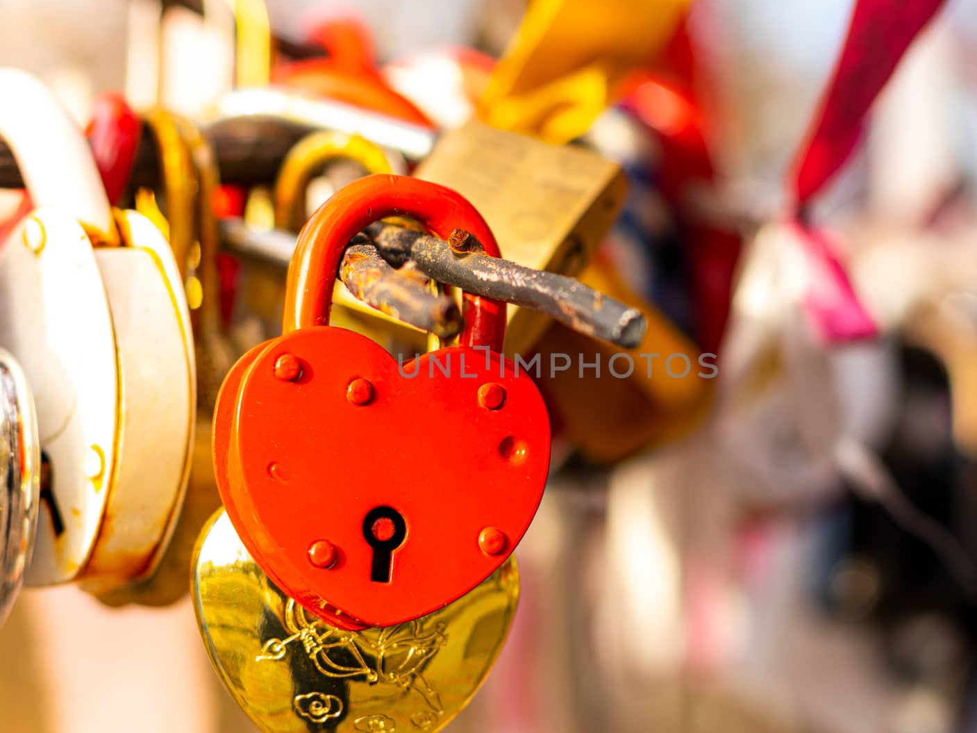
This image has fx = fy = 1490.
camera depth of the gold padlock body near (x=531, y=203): 36 centimetres
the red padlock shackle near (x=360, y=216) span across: 4 centimetres
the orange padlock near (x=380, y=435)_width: 6 centimetres
